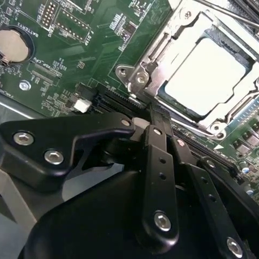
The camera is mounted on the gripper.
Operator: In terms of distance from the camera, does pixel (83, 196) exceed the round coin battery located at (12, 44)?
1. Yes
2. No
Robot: 2
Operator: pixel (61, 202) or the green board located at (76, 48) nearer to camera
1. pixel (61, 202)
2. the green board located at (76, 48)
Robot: 1
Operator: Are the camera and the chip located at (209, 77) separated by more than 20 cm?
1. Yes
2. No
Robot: 2
